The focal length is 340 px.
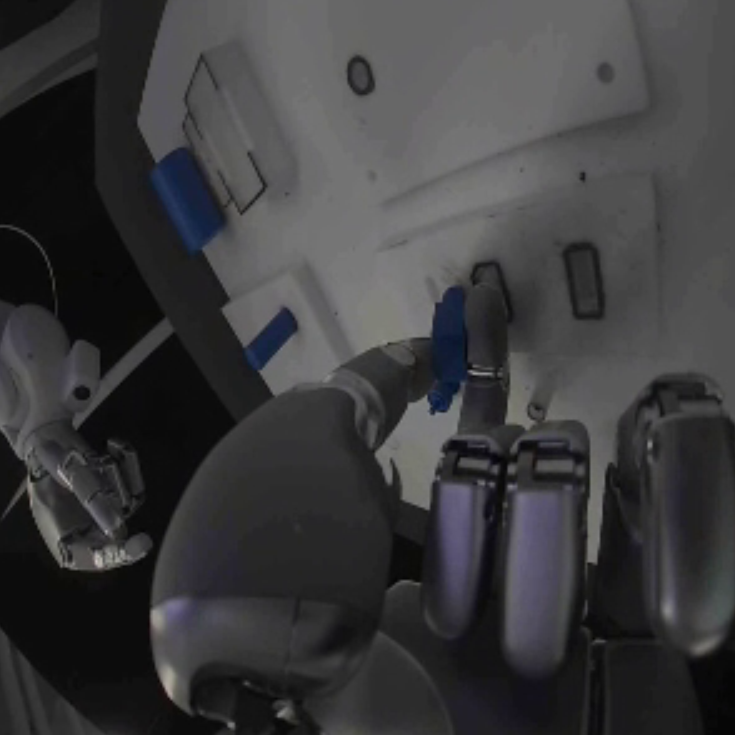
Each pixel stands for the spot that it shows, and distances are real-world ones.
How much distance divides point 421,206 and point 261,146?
0.09m

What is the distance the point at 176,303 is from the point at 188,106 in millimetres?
407

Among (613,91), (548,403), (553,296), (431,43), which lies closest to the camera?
(613,91)

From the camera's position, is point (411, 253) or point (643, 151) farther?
point (411, 253)

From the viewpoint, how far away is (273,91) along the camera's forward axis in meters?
0.15

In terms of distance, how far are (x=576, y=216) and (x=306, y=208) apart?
0.14m

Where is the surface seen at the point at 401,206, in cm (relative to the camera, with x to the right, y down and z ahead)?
(1.4, -5.7, 14.4)

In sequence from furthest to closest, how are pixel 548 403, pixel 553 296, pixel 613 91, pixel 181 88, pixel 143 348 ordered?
1. pixel 143 348
2. pixel 181 88
3. pixel 548 403
4. pixel 553 296
5. pixel 613 91

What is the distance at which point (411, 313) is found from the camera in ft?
0.54

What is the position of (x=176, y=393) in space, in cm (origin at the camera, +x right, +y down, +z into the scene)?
(-84.6, 8.2, 139.0)

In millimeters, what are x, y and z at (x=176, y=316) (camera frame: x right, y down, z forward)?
(-339, -75, 556)

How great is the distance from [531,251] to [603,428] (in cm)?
8.2

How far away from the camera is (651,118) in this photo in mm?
65

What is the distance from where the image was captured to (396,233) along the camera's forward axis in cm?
15.5

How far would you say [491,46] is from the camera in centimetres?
7.8

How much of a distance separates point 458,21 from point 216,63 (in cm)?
12.3

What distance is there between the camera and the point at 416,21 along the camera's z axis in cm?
8.7

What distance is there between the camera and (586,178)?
8.8 cm

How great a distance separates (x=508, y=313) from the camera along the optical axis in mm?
129

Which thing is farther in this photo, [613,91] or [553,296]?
[553,296]

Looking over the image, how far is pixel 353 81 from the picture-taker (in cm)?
11.3

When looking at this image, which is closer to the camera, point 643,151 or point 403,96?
point 643,151

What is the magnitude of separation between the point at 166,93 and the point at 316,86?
0.17m
